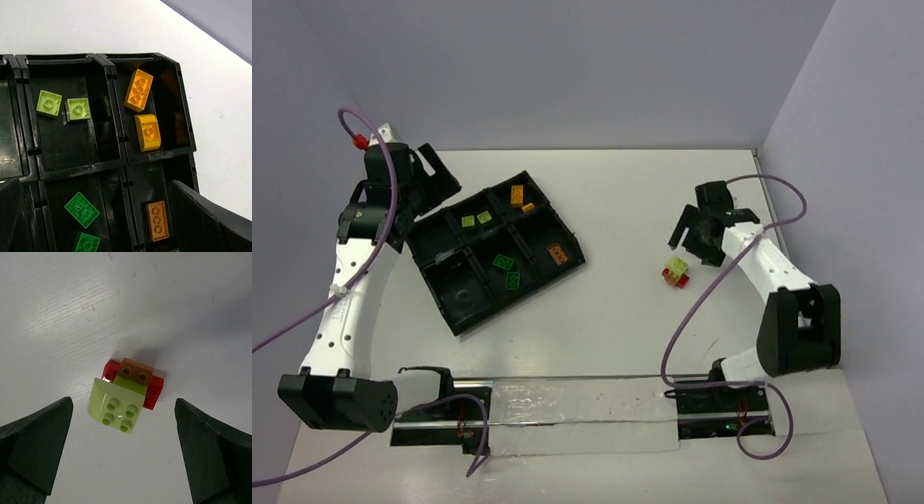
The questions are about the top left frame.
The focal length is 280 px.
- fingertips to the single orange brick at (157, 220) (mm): 353
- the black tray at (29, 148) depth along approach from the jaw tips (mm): 132
